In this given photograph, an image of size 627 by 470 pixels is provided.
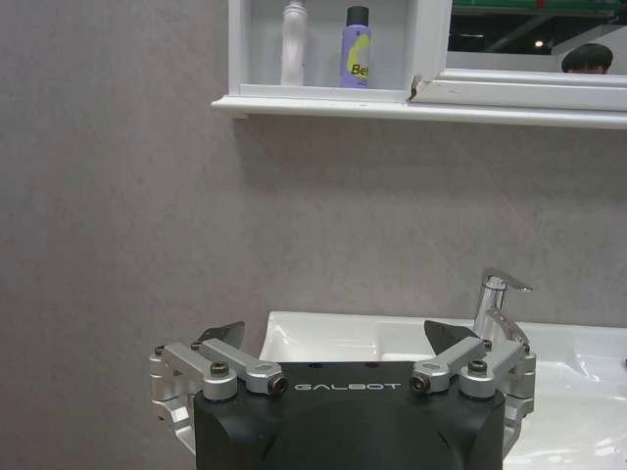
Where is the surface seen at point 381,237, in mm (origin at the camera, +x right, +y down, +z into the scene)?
(124, -2, 720)

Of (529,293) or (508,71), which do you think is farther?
(529,293)

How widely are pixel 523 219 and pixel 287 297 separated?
1.531 ft

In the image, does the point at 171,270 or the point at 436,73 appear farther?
the point at 171,270

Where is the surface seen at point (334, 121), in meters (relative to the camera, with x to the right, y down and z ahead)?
(0.034, -0.207, 0.680)

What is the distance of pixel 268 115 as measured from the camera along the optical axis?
26.80 inches

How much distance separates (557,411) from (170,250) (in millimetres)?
747

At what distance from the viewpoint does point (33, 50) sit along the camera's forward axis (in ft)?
2.212

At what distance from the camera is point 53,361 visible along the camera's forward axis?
2.631 ft

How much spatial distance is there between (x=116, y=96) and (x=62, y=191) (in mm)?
211

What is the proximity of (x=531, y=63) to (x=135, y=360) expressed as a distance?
2.971ft

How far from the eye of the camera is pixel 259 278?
0.746 metres

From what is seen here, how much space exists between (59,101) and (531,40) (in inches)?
31.65

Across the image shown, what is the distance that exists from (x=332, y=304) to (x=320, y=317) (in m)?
0.035

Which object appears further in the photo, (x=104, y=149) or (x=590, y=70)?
(x=104, y=149)

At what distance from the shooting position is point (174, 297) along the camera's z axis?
2.498ft

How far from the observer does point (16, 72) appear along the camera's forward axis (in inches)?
26.88

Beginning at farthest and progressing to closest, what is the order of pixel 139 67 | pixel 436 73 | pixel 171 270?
pixel 171 270 → pixel 139 67 → pixel 436 73

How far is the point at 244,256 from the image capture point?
73.7 cm

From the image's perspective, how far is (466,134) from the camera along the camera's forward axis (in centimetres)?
67.7

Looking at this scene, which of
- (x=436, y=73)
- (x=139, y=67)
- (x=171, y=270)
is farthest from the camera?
(x=171, y=270)

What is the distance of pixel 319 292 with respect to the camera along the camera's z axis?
747 millimetres

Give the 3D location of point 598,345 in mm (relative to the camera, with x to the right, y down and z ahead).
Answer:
(534, 202, 717)
